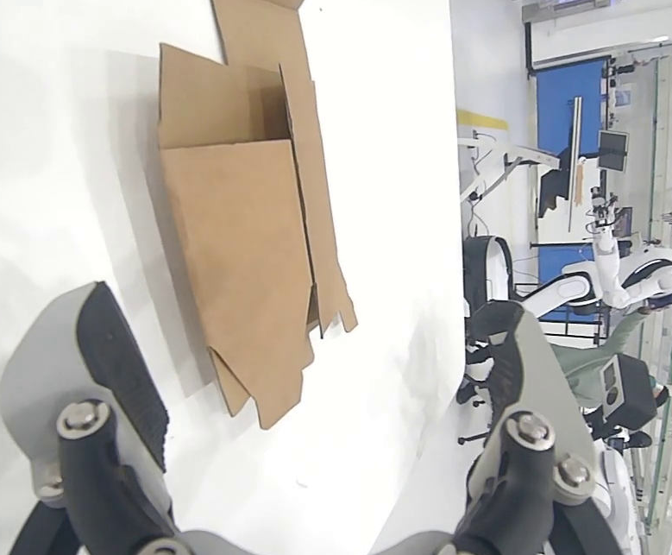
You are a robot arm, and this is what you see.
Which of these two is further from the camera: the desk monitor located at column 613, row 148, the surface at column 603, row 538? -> The desk monitor located at column 613, row 148
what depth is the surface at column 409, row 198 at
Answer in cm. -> 44.4 cm
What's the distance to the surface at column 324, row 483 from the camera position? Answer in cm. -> 30.7 cm
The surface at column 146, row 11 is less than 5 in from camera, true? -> No
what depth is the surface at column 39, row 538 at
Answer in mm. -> 73 mm
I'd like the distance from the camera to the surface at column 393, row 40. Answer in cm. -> 40.0 cm
